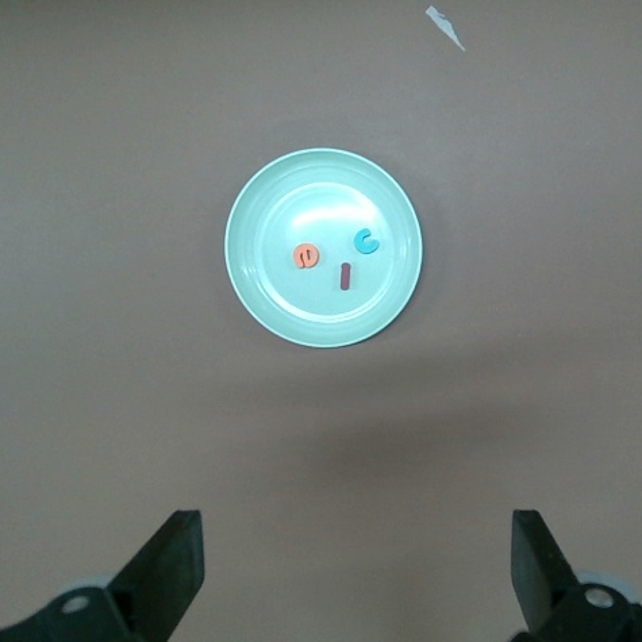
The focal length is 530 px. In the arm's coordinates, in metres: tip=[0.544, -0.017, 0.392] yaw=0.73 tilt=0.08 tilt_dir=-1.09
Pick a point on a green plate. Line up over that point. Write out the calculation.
Green plate: pixel (323, 230)
Where the gripper would land: (389, 324)
Gap right in the picture ≈ -0.067 m
Gap up in the picture ≈ 0.095 m
Picture right, in the arm's axes = (cos(yaw), sin(yaw)) = (cos(0.73), sin(0.73)) = (0.745, 0.667)
Picture up, in the arm's axes = (-sin(yaw), cos(yaw)) = (-0.667, 0.745)
Move = gap right × picture right + gap up × picture up = -0.067 × (0.745, 0.667) + 0.095 × (-0.667, 0.745) = (-0.113, 0.026) m
Goal = tip + move = (0.544, -0.017) + (-0.113, 0.026) = (0.431, 0.009) m
Length of the move = √((-0.113)² + 0.026²) = 0.116 m
Lined up already (within 0.02 m)? 0.116 ≥ 0.02, so no
